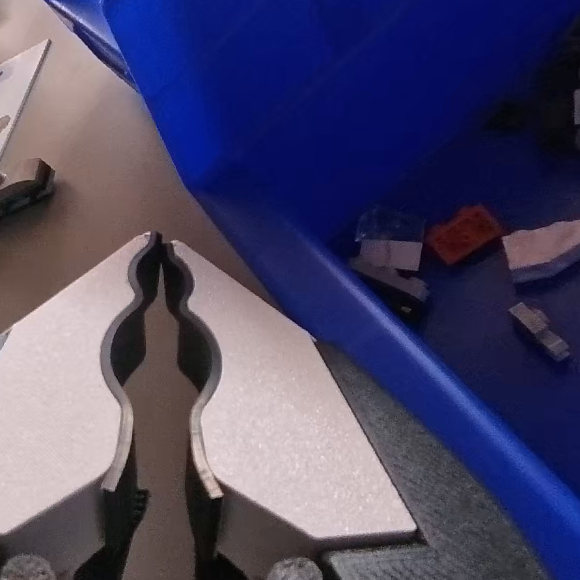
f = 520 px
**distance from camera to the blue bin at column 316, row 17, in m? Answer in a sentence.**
Looking through the camera, the blue bin at column 316, row 17 is about 0.132 m away.

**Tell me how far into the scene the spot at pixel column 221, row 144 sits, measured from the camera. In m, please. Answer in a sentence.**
The spot at pixel column 221, row 144 is at a depth of 0.140 m.

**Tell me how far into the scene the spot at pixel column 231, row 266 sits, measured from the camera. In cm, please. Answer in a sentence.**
Measured from the camera, the spot at pixel column 231, row 266 is 19.5 cm away.

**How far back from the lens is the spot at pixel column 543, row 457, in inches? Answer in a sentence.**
The range from the camera to the spot at pixel column 543, row 457 is 5.2 in.

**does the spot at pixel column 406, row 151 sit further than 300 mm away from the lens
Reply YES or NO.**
NO

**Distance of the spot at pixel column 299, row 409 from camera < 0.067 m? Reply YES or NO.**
NO

